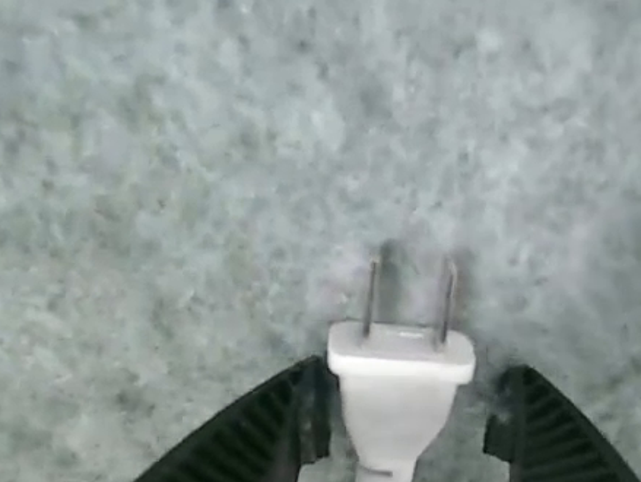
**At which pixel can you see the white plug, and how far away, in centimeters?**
(399, 362), 11 cm

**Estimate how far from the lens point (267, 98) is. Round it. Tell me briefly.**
The scene depth at point (267, 98) is 10 cm.

